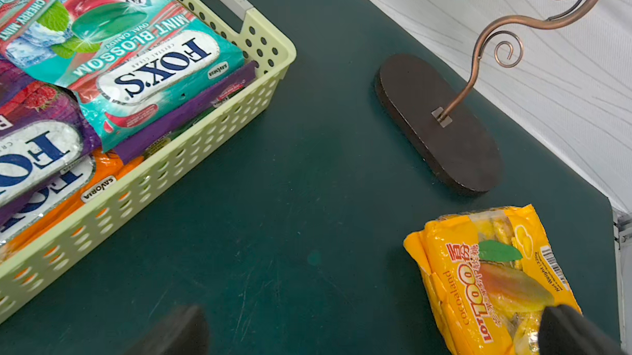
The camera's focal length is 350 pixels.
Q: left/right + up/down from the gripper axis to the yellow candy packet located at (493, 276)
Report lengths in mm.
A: Right by 123 millimeters, then down by 196 millimeters
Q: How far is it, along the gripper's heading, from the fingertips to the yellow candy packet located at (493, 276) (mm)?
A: ~191 millimeters
